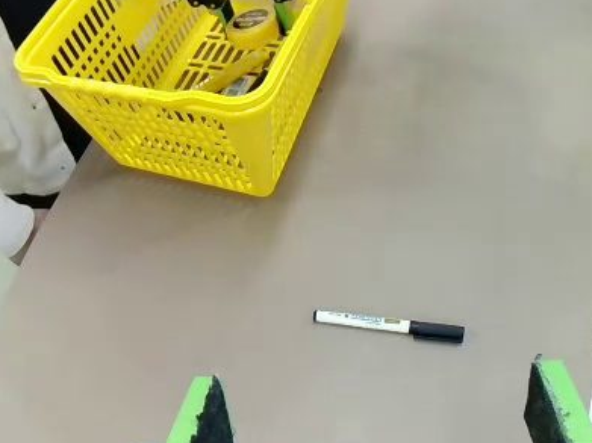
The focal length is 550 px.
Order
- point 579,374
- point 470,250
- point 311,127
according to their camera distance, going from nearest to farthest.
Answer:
point 579,374, point 470,250, point 311,127

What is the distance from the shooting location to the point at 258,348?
49.2cm

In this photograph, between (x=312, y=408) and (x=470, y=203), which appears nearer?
(x=312, y=408)

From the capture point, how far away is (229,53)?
67.7 cm

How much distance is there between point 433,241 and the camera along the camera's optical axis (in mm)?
525

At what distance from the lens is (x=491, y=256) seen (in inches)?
20.08

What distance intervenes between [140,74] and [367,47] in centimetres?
28.2

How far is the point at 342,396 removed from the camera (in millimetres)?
462

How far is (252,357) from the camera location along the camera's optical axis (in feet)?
1.60

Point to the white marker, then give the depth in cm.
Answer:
(389, 324), 48.5 cm

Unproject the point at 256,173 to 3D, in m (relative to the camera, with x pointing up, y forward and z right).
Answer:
(0.044, 0.504, -0.037)

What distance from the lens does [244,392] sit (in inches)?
18.62

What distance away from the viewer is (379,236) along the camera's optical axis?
1.752 feet

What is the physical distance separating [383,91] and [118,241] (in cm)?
34.4

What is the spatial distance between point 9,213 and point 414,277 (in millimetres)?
489

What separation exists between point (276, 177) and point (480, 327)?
0.25 meters

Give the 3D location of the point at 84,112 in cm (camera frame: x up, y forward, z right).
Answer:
(9.8, 47.0, -19.5)

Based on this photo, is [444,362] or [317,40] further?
[317,40]
